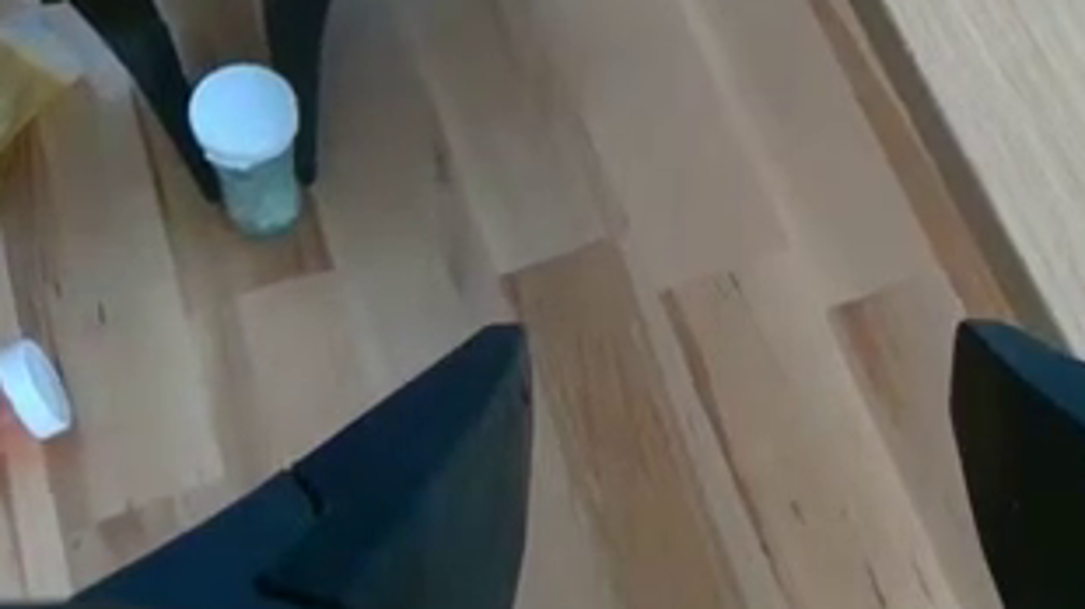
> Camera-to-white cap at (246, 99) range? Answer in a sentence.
I'd say 28.6 centimetres.
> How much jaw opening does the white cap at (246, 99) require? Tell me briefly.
Something like 2.5 centimetres.
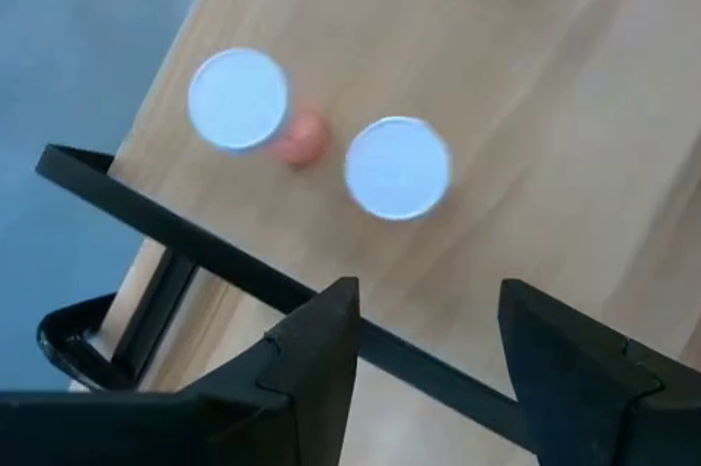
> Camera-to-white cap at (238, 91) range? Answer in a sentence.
I'd say 12.3 centimetres.
